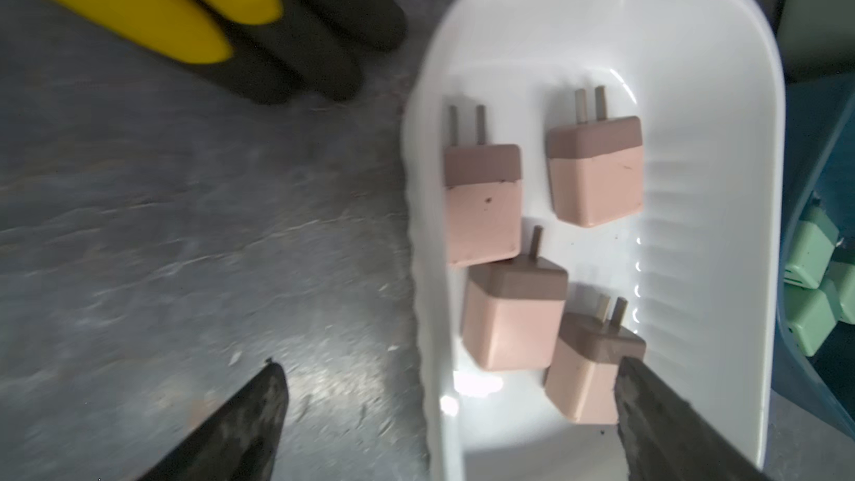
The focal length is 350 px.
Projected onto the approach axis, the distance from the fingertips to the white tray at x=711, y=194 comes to 10.0 cm.
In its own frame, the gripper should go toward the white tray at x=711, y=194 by 13.8 cm to the right and 0.7 cm up.
